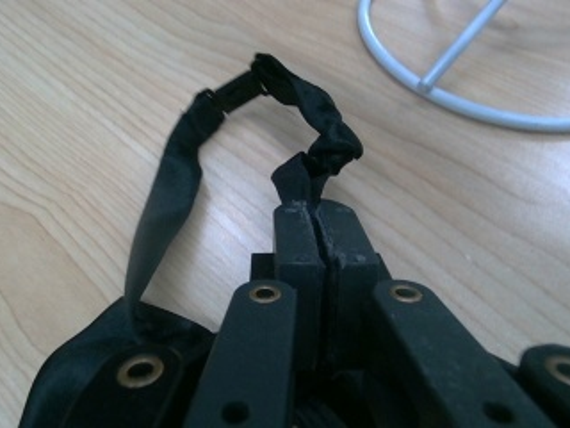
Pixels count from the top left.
**distance camera the black strap at <171, 179>
[m] Reply in plain English.**
Somewhere near 0.135 m.

**Measure how far the black strap at <171, 179> and the small black buckle at <236, 90> are from each other. [m] Reply in plain English.**
Close to 0.042 m.

**Checking: how far is the small black buckle at <236, 90> from my camera right now in m? Reply in plain English.**
Looks like 0.146 m.

**Please compute the straight-line distance between the surface at <65, 34> and the surface at <455, 127>. [m] Reply in plain English.**
About 0.181 m.

**Can you tell how far the surface at <122, 115> is from the camera in m? Reply in plain English.**
It's roughly 0.154 m from the lens.

**Which has more distance from the camera: the surface at <374, 41> or the surface at <170, 275>? Reply in plain English.**
The farther one is the surface at <374, 41>.

**If I drew a straight line from the surface at <410, 163> to the surface at <31, 302>, how long would it be in m? Reply in plain English.**
Looks like 0.132 m.

